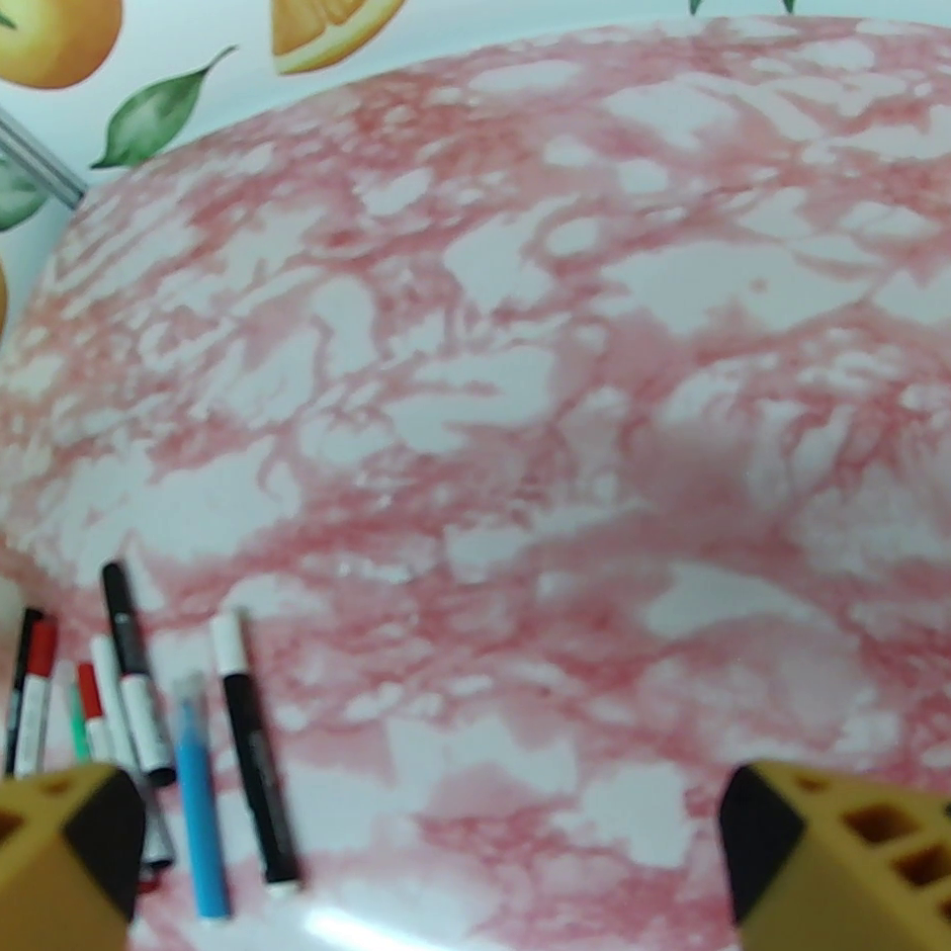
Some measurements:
How much left-right adjustment before the fingers are lined up with the red cap located at (44,634) in centimeters? A rough figure will do.
Answer: Left: 26 centimetres.
What distance along the pointing axis separates the jaws from the red cap located at (44,634) in centimeters? A rough figure will do.
Answer: Around 24 centimetres.
How far must you still advance to be level with the pen cap located at (228,623) in centimeters? A rough figure will do.
Answer: Around 20 centimetres.
what's the forward distance to the black pen located at (255,761) from the fingertips along the gripper's pointing direction
I need it in centimeters. A rough figure will do.
Answer: Around 14 centimetres.
How should I move, left or right, to get my gripper in line with the black pen located at (255,761)?
Answer: Left.
